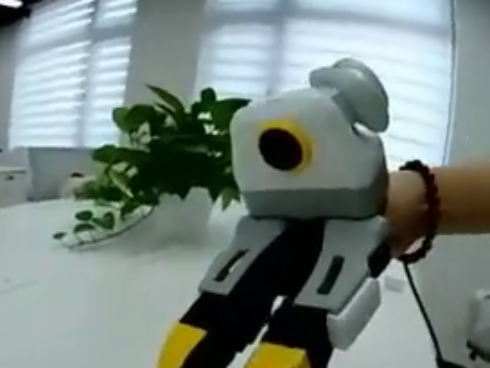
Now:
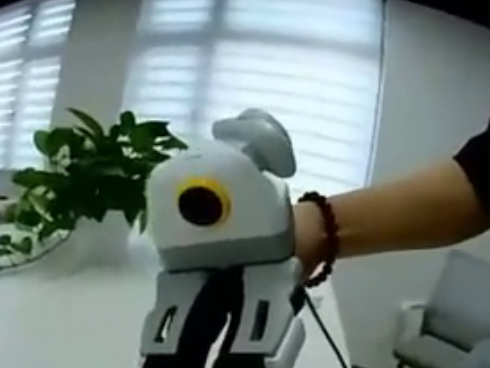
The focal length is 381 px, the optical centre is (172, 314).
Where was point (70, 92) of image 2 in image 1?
[142, 72]
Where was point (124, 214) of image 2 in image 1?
[208, 191]
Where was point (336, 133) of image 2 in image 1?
[411, 114]
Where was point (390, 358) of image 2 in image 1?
[463, 347]
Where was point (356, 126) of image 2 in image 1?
[431, 107]
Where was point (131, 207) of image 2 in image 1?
[215, 184]
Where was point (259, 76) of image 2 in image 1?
[332, 54]
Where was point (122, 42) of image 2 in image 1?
[192, 21]
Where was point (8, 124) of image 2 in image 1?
[79, 104]
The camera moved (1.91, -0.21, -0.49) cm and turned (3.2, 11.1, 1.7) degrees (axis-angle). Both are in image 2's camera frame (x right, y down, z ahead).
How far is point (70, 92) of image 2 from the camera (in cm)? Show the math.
In image 1: (142, 72)
Lens distortion: too large to triangulate
Depth ≈ 278.3 cm
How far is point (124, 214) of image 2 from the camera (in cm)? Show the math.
In image 1: (208, 191)
Lens distortion: small
Corrected for the turn = (208, 191) rotated by (-3.2, -11.1, -1.7) degrees = (131, 214)
Disparity in x = 131 - 124 = 7 px, too small to triangulate
Depth ≈ 79.8 cm
